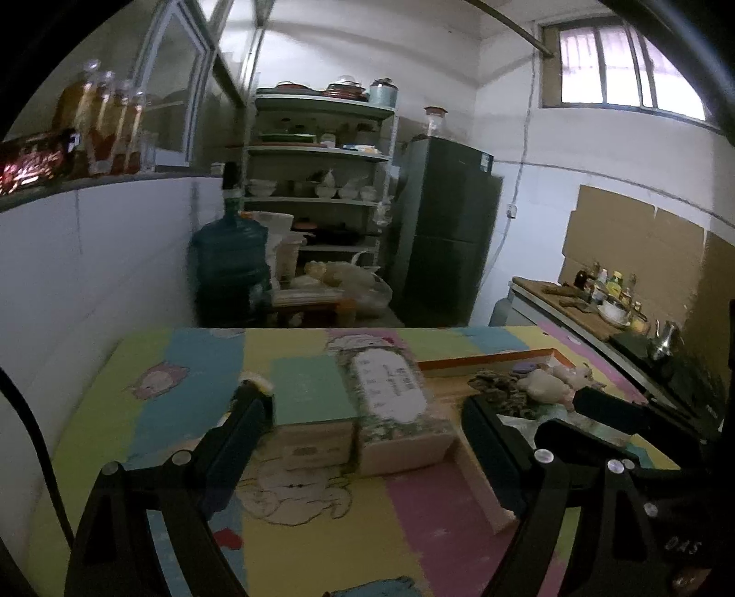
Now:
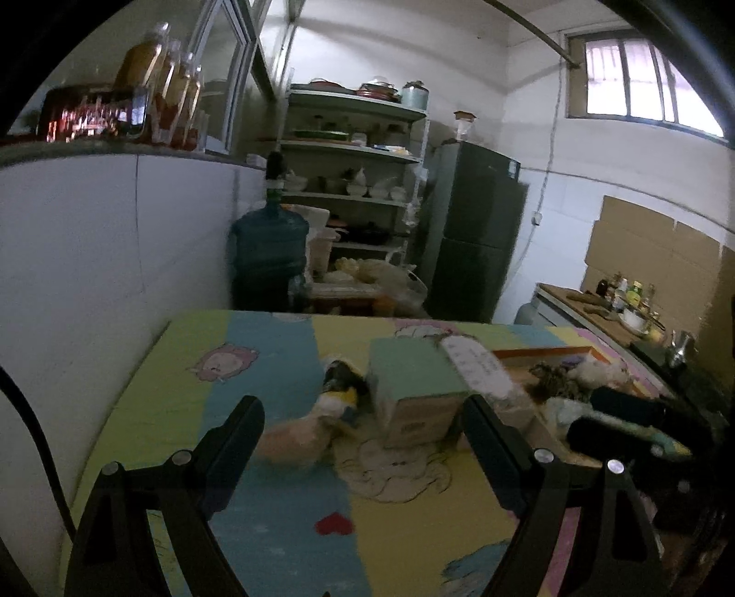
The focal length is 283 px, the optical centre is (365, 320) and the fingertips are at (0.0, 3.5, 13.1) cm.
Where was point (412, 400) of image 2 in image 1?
[293, 426]
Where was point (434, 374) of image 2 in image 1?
[325, 397]
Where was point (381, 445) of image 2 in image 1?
[282, 465]
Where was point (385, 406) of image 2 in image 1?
[277, 429]
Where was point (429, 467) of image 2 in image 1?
[327, 491]
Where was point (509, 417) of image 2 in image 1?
[415, 444]
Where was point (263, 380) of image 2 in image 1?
[186, 398]
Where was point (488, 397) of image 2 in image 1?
[387, 423]
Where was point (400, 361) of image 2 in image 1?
[292, 383]
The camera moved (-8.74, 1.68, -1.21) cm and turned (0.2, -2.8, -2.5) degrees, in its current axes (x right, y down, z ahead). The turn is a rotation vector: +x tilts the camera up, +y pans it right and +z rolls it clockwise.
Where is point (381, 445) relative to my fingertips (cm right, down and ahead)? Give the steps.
Match in image 1: (282, 465)
Lens distortion: too large to triangulate
Estimated depth ≈ 24.6 cm
Right of the camera ≈ 1.5 cm
Down from the camera ≈ 11.7 cm
Offset = (right, down, depth) - fingertips = (1.5, 11.7, 24.6) - (0.0, 3.5, 13.1) = (1.5, 8.2, 11.5) cm
Between the fingers? no
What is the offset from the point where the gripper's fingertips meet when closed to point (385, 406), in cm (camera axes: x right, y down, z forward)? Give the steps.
Match in image 1: (277, 429)
Lens distortion: too large to triangulate
Estimated depth ≈ 23.6 cm
Right of the camera ≈ 1.7 cm
Down from the camera ≈ 7.5 cm
Offset = (right, down, depth) - fingertips = (1.7, 7.5, 23.6) - (0.0, 3.5, 13.1) = (1.7, 4.0, 10.5) cm
Between the fingers? no
